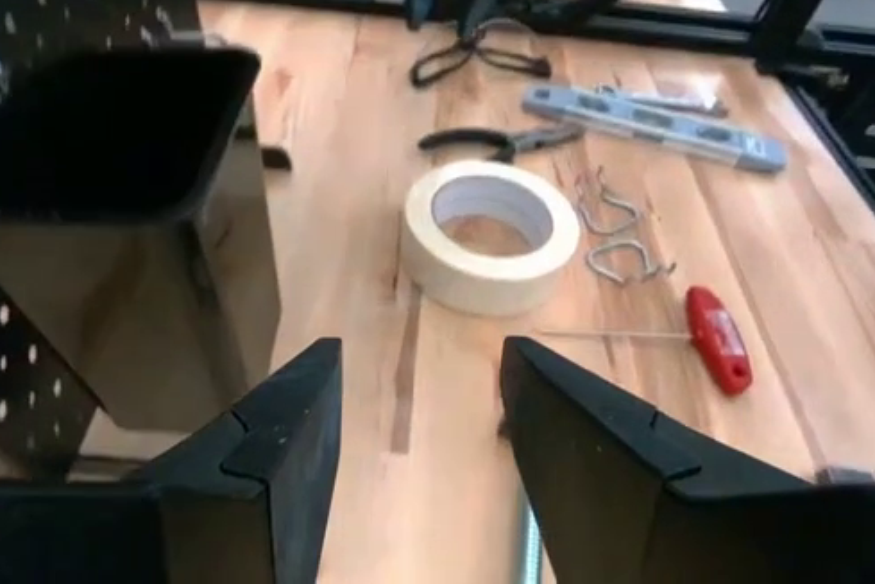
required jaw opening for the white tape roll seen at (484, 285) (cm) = 10.4
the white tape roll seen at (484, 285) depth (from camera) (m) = 0.348
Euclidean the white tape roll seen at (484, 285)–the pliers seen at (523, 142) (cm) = 20.3
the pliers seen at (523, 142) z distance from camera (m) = 0.500
